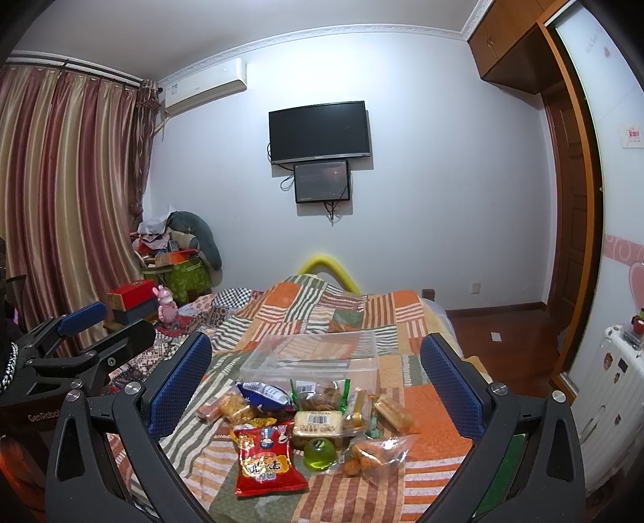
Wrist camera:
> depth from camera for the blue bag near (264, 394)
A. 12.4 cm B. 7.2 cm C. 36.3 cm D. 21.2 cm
C. 36.3 cm
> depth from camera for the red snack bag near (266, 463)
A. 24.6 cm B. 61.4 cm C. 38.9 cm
A. 24.6 cm
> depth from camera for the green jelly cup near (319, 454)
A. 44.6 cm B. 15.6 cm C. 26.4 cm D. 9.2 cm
C. 26.4 cm
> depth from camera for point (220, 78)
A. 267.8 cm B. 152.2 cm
B. 152.2 cm
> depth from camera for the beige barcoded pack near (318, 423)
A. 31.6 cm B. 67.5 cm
A. 31.6 cm
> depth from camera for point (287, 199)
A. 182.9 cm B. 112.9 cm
A. 182.9 cm
